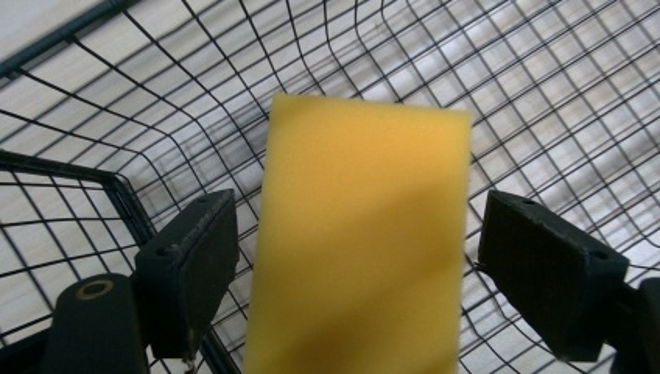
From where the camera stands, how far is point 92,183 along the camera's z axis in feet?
0.469

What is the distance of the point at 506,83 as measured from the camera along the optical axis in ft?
0.476

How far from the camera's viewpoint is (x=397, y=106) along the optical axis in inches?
4.41

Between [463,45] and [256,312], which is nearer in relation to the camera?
[256,312]

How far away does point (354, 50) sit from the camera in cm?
14.8

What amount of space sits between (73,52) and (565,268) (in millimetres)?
198

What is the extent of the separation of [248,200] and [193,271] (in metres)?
0.078

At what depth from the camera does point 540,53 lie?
146mm

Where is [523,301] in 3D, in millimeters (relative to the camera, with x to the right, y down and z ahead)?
(44, 26, 76)

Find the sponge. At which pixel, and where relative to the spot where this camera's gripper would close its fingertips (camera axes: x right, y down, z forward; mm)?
(361, 250), offset (0, 12, -7)

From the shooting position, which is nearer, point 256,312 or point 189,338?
point 189,338

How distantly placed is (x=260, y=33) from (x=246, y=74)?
0.063 ft

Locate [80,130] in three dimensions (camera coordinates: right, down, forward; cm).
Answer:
(-10.8, -2.5, 14.5)

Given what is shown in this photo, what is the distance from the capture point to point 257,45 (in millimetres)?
148

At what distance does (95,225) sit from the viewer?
5.73 inches

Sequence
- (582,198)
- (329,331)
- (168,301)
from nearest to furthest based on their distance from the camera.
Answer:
(168,301)
(329,331)
(582,198)

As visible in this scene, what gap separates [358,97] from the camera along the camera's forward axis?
0.480ft

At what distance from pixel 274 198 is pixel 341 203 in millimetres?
22
